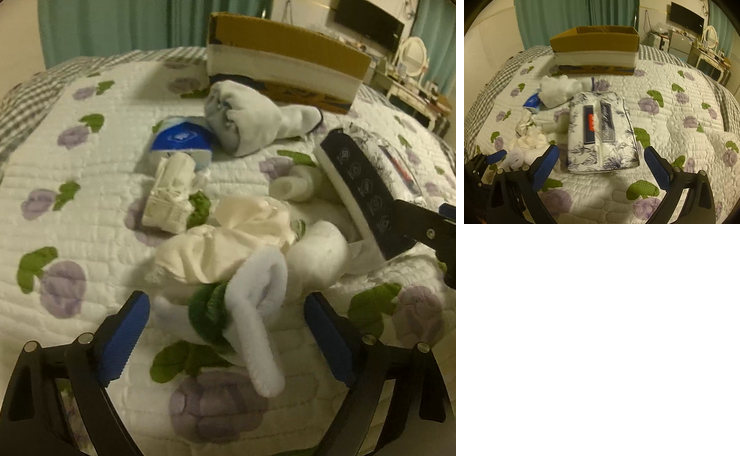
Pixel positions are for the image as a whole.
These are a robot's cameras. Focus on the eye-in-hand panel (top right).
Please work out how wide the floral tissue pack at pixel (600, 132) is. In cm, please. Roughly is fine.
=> Around 8 cm, I'd say.
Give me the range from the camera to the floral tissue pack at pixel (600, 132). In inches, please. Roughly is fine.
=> The floral tissue pack at pixel (600, 132) sits about 5 in away.
